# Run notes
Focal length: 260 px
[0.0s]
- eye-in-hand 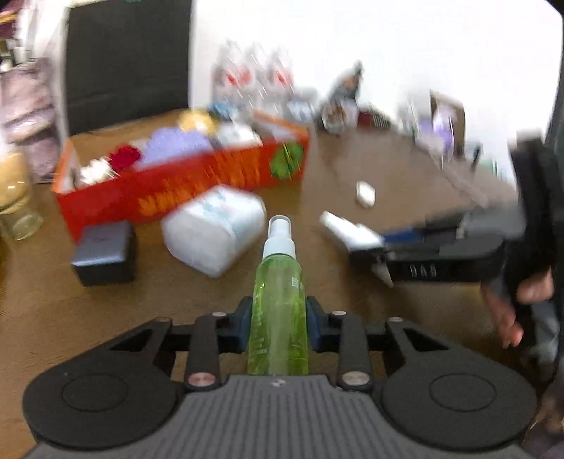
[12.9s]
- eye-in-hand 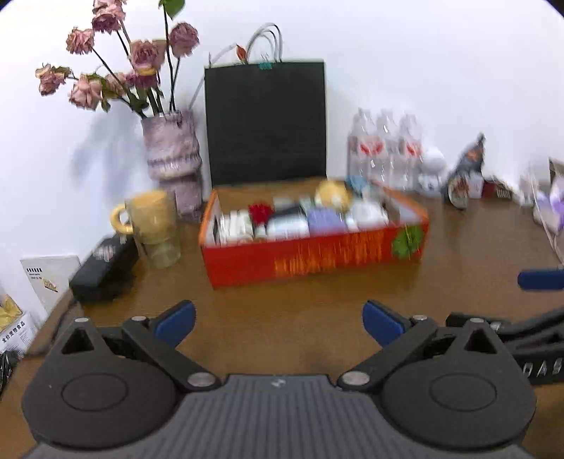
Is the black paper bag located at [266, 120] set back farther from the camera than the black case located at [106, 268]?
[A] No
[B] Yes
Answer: [B]
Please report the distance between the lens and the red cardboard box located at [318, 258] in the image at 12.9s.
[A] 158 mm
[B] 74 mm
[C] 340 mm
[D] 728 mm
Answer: [C]
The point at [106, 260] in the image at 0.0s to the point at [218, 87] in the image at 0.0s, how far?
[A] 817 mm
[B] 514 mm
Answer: [B]
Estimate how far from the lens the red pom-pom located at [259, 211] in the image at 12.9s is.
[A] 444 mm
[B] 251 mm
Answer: [A]
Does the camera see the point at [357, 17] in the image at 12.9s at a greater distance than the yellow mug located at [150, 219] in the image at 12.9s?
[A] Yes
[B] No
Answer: [A]
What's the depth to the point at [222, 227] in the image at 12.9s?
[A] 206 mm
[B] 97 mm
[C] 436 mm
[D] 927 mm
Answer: [C]
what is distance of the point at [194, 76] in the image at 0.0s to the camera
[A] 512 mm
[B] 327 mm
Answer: [A]
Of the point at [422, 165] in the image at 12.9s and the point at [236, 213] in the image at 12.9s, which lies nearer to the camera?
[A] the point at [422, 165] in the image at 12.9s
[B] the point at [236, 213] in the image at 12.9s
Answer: [B]
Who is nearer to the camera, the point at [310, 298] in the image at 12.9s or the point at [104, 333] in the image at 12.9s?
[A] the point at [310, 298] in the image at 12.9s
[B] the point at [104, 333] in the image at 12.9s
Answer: [B]
